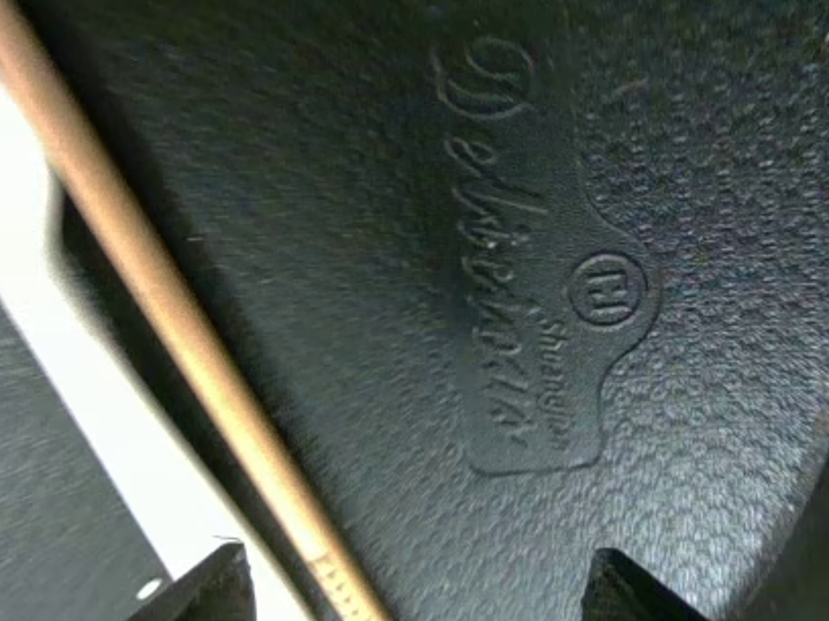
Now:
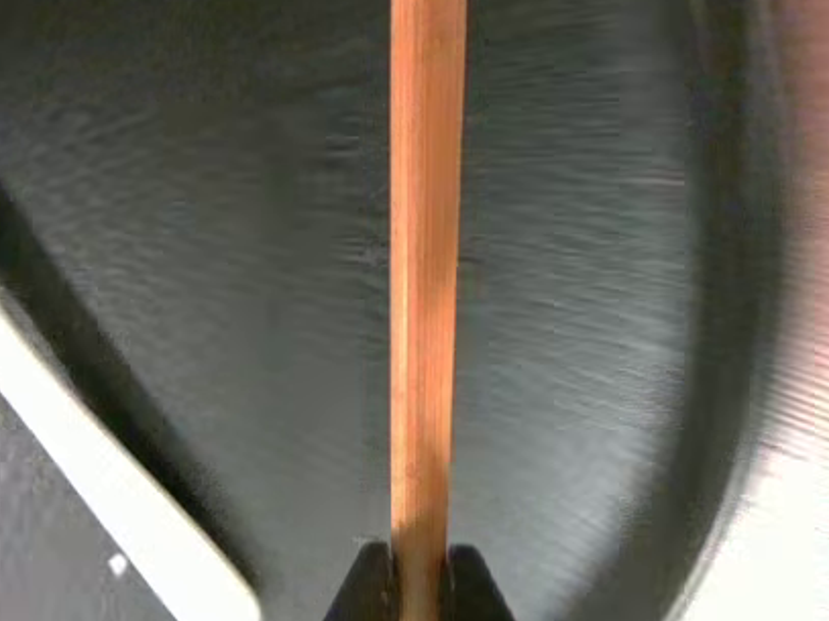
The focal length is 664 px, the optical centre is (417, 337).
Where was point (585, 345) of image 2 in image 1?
[743, 365]
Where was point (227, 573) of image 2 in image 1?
[280, 609]
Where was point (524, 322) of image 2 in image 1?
[675, 333]
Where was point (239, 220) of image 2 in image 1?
[353, 188]
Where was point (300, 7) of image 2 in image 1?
out of view
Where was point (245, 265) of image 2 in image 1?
[353, 243]
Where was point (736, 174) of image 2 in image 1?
out of view
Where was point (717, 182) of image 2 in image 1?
out of view
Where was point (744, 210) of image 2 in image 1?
out of view
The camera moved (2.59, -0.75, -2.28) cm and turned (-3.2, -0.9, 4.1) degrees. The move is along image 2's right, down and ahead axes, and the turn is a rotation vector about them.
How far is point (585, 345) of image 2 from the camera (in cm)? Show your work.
Match in image 1: (743, 365)
Lens distortion: small
Without the rotation = (743, 365) rotated by (3.2, 0.9, -4.1) degrees = (756, 304)
Parallax in x = 756 − 585 = 171 px
Pixels from centre = 756 − 417 = 339 px
Depth = (focal length × move right − pixels from centre × move ahead) / parallax = (664 × 2.59 − 339 × (-2.28)) / 171 = (1719.76 − (-772.92)) / 171 = 2492.68 / 171 = 14.6 cm
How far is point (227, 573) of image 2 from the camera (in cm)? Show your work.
Match in image 1: (280, 609)
Lens distortion: small
Without the rotation = (280, 609) rotated by (3.2, 0.9, -4.1) degrees = (312, 574)
Parallax in x = 312 − 227 = 85 px
Pixels from centre = 312 − 417 = -105 px
Depth = (focal length × move right − pixels from centre × move ahead) / parallax = (664 × 2.59 − (-105) × (-2.28)) / 85 = (1719.76 − 239.4) / 85 = 1480.36 / 85 = 17.4 cm
